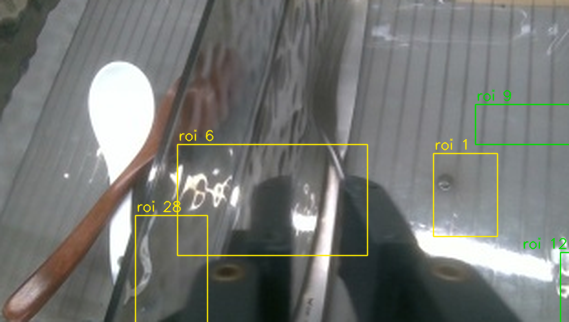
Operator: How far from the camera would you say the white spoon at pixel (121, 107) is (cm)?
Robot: 23.2 centimeters
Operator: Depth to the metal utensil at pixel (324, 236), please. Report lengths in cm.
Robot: 19.8 centimeters
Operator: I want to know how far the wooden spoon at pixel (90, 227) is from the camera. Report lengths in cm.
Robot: 20.5 centimeters
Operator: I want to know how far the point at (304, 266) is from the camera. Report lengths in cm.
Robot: 19.5 centimeters
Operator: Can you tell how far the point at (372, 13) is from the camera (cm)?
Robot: 24.1 centimeters
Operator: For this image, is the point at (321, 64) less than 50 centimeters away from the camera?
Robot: Yes
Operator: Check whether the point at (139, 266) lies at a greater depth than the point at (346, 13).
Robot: No
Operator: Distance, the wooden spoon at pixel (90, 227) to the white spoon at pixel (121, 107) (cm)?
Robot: 7.2 centimeters
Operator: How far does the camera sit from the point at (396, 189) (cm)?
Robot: 20.2 centimeters
